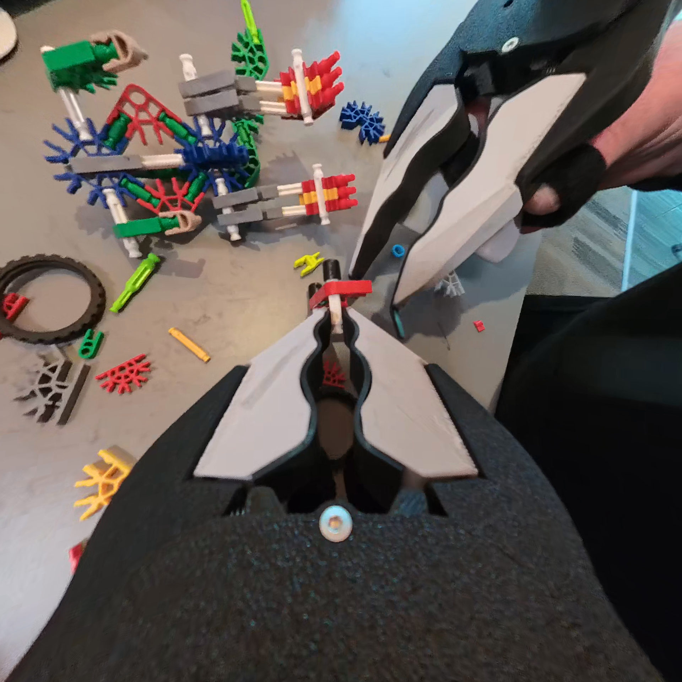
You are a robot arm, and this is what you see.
Need to know how much deeper point [539, 269] is than point [467, 455].
64.8 inches

What's the straight distance from point [372, 306] over to point [420, 428]?
5.2 inches

What is the depth value of point [372, 306]?
7.7 inches

